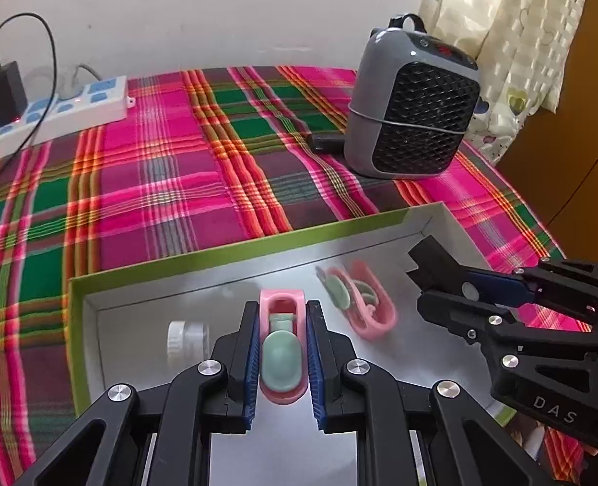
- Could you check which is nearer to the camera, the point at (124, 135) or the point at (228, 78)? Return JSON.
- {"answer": "point at (124, 135)"}
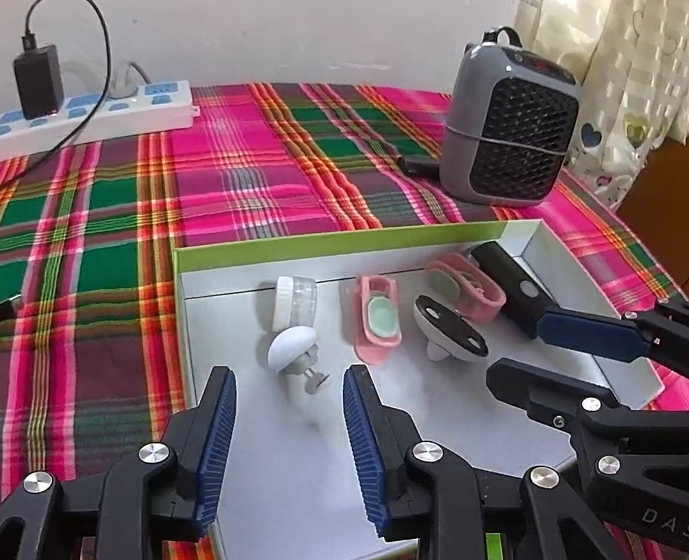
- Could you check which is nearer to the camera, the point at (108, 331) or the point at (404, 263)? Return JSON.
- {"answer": "point at (108, 331)"}
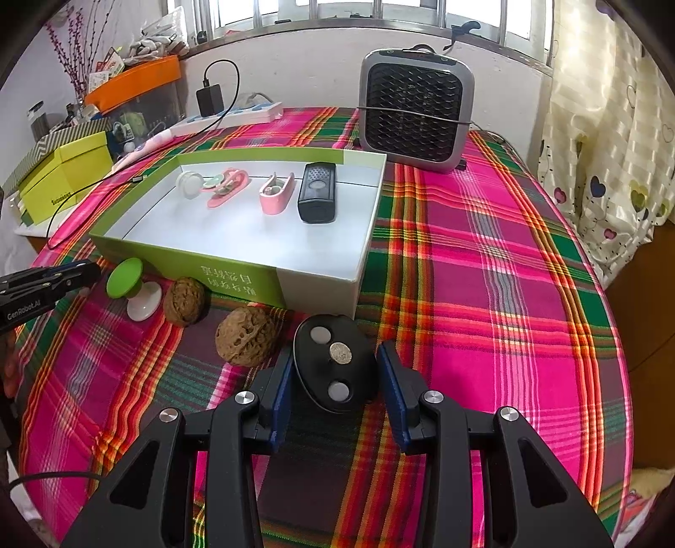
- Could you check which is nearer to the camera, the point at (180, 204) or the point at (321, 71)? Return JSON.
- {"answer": "point at (180, 204)"}
